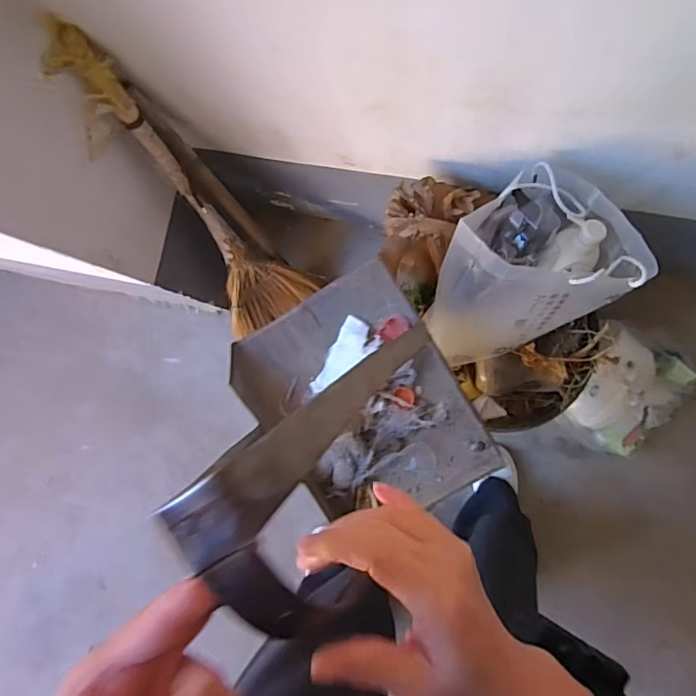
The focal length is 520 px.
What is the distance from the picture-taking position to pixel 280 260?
116.4 cm

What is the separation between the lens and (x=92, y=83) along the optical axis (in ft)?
2.168

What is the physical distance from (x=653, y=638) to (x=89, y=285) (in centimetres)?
154.0

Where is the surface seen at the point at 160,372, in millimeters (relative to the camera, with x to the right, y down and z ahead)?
(-472, 54, 1336)

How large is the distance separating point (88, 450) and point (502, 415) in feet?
3.373

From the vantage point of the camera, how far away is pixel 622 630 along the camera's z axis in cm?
113.9

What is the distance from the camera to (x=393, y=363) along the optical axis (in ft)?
1.603

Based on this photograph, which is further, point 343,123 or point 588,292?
point 343,123

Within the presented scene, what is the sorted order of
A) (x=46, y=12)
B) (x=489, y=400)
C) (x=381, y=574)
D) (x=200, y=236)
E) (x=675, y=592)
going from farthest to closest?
(x=675, y=592) > (x=200, y=236) > (x=489, y=400) > (x=46, y=12) > (x=381, y=574)

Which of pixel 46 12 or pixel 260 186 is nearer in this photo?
pixel 46 12

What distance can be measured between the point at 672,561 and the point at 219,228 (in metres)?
1.181

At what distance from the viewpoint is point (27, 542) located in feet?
4.469

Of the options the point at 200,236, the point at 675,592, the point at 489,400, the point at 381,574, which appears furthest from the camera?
the point at 675,592

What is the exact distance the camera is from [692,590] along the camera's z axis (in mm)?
1141

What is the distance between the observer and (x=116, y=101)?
0.688 metres

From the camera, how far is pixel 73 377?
1.363 m

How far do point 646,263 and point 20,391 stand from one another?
4.690 feet

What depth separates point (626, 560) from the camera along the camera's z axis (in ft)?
3.823

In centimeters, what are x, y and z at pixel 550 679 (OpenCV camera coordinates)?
(10.6, 16.9, 28.9)

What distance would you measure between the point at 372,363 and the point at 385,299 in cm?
27.9

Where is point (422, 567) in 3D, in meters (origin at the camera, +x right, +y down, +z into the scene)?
(0.037, 0.104, 0.264)

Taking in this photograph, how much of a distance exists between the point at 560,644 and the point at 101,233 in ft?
2.503

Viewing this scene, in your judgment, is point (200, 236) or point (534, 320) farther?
point (200, 236)
